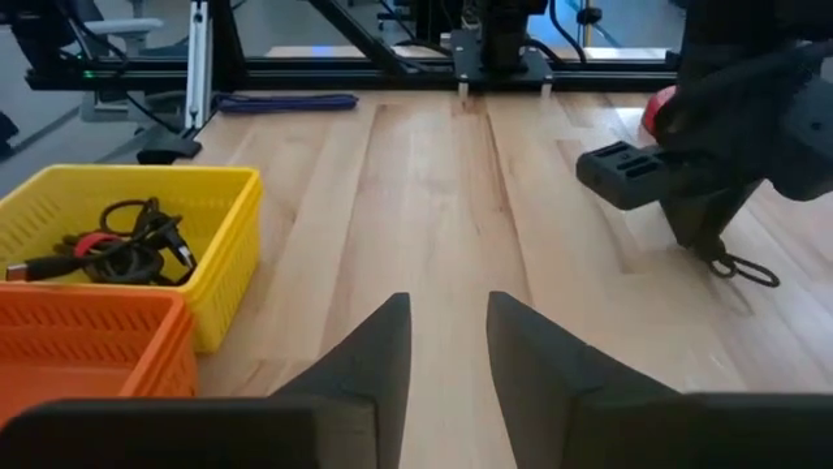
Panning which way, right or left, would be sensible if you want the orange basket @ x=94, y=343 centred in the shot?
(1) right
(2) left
2
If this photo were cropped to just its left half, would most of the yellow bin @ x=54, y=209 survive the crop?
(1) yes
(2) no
1
